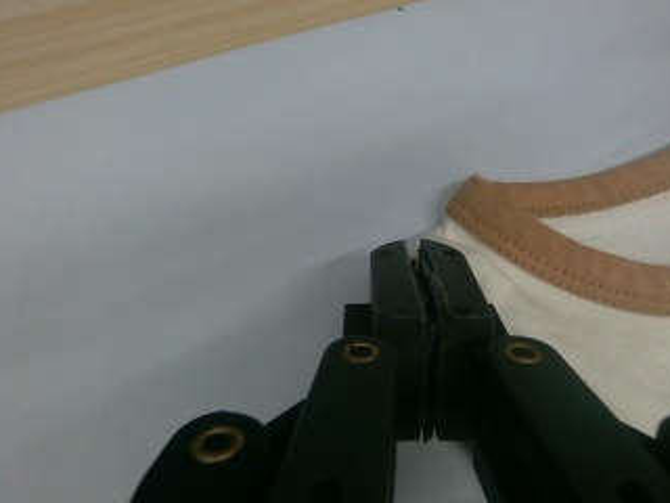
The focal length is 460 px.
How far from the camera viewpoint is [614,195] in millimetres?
112

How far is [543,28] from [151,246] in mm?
153

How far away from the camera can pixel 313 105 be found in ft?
0.479

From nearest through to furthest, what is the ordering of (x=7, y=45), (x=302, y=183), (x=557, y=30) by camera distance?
(x=302, y=183)
(x=557, y=30)
(x=7, y=45)

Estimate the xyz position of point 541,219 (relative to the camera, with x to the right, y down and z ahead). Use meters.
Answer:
(0.052, -0.008, 0.111)

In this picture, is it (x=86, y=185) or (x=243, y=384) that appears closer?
(x=243, y=384)

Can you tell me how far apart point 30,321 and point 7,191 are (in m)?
0.041

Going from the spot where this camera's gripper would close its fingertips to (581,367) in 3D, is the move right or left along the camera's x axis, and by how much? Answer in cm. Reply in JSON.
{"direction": "right", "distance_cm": 3.0}

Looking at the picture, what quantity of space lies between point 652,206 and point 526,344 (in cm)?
7.0

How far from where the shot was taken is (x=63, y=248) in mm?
126

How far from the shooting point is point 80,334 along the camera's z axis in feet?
0.379

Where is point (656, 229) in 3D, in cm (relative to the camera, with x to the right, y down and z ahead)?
(8.1, -0.6, 10.7)

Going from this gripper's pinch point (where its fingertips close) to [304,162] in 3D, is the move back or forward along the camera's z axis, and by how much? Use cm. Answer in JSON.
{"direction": "forward", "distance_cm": 2.4}

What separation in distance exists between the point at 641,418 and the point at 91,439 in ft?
0.378

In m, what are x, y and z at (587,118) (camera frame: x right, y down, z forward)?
(0.082, -0.044, 0.142)

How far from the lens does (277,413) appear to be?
100mm

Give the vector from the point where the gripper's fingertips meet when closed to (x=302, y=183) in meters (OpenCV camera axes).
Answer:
(-0.028, -0.027, 0.021)

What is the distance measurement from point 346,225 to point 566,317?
56 millimetres

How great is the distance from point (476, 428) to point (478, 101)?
0.108 m

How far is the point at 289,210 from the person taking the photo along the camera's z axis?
0.129 meters

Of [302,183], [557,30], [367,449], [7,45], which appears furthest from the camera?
[7,45]

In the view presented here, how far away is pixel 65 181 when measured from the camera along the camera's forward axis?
135 millimetres

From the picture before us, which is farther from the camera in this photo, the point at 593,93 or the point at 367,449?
the point at 593,93

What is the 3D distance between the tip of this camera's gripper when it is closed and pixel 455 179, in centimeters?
3.9

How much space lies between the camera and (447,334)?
0.076 metres

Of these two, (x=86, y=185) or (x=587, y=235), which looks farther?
(x=86, y=185)

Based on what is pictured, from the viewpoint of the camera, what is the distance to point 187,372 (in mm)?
111
